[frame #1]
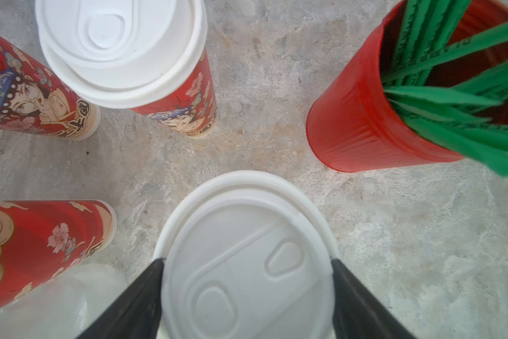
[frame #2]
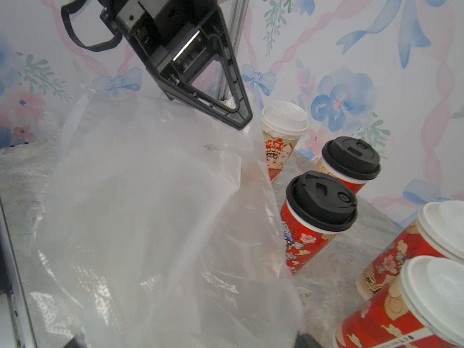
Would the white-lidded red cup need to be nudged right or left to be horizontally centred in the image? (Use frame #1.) right
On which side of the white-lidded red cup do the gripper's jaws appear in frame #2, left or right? left
